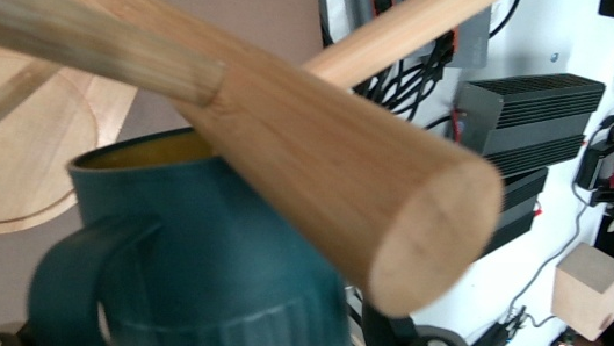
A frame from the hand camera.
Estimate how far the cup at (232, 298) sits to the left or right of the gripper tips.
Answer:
Roughly 0.5 cm right for the cup at (232, 298).
